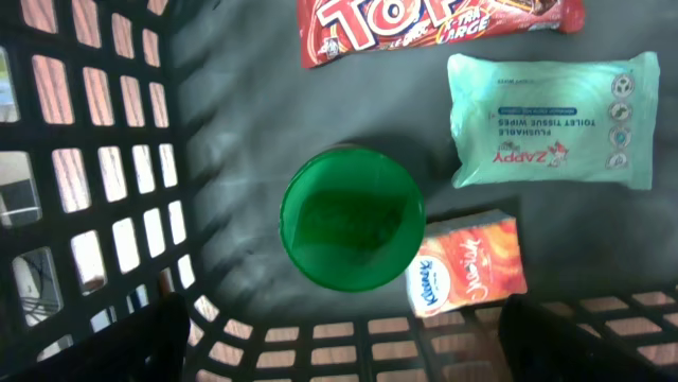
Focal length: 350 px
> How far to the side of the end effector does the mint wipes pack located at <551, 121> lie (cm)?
13.0 cm to the right.
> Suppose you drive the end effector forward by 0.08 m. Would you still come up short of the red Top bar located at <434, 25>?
yes
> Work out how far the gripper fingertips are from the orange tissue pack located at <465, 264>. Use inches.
I estimate 5.8 in.
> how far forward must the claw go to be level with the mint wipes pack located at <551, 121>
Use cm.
Looks like 13.7 cm.
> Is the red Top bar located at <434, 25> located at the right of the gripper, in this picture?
yes
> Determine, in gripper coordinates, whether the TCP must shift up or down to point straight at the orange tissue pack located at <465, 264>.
You'd move down.
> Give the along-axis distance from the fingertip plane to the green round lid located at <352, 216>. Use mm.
64 mm.
